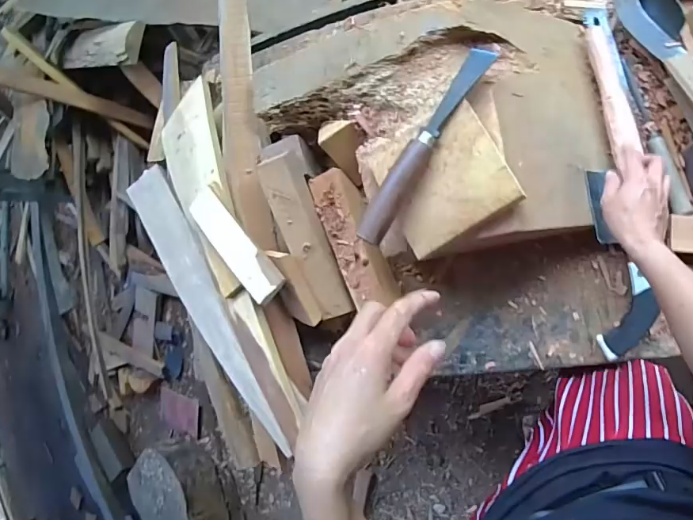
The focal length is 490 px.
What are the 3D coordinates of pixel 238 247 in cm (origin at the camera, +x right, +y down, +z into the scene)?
(-15.7, -1.9, 68.9)

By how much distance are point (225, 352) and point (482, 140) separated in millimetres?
498

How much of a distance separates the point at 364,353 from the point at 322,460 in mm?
78

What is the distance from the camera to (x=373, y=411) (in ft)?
0.999

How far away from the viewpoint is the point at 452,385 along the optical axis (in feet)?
4.406

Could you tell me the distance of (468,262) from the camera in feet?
2.284

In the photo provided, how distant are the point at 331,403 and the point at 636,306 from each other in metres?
0.465

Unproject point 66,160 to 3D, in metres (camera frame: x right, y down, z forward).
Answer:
(-1.074, -0.369, 1.571)

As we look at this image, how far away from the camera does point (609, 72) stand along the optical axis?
56.4cm

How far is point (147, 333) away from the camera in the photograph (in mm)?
1779

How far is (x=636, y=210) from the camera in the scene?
0.430 metres

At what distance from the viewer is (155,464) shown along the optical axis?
156.9cm

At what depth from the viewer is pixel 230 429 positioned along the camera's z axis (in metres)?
0.769

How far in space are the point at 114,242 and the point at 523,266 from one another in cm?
155.4

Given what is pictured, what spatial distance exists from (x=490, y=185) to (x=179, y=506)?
1548mm

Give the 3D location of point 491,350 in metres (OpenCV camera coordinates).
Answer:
(0.209, 0.132, 0.680)

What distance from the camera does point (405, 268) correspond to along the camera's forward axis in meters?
0.739
